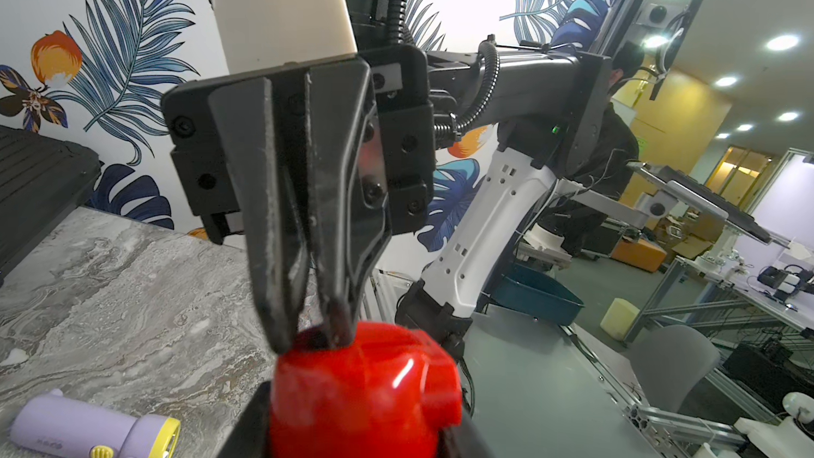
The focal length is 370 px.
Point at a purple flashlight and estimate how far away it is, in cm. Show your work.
Pixel: (66, 427)
Opposite edges: (17, 416), (171, 454)
Apparent size = √((171 − 17)² + (454 − 416)²) = 159 px
Actual size ≈ 12.7 cm
Depth = focal length × actual size / apparent size = 370 × 12.7 / 159 = 29.6 cm
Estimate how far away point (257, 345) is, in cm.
49.5
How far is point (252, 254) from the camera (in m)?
0.083
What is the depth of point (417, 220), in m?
0.162
